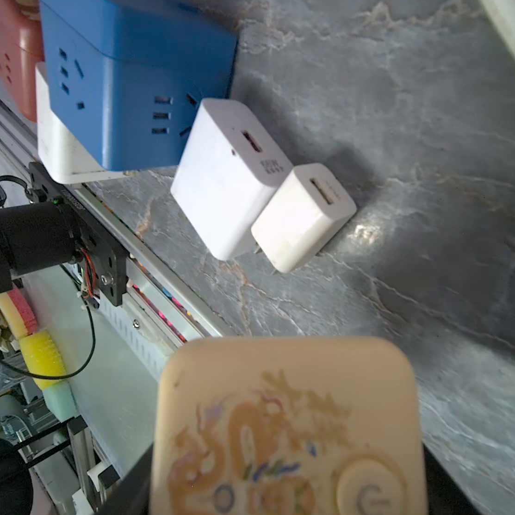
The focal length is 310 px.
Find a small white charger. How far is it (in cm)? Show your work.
Location: (310, 207)
Opposite edges: (263, 251), (336, 178)
Size in pixels = sqrt((336 - 263)^2 + (251 - 178)^2) = 103 px
Actual size: about 4.0 cm
Depth = focal length * actual size / size in pixels = 310 * 4.0 / 103 = 12.0 cm
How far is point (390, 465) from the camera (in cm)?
6.2
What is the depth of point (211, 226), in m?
0.14
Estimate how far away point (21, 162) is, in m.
0.41
